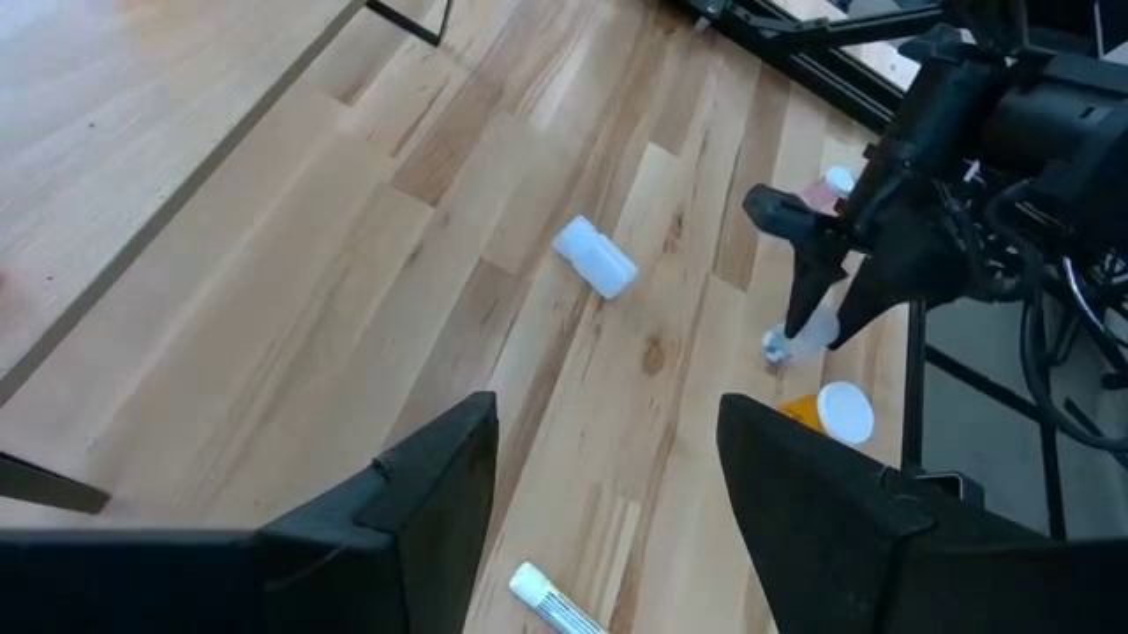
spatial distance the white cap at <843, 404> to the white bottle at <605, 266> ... 8 inches.
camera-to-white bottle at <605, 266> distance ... 17 inches.
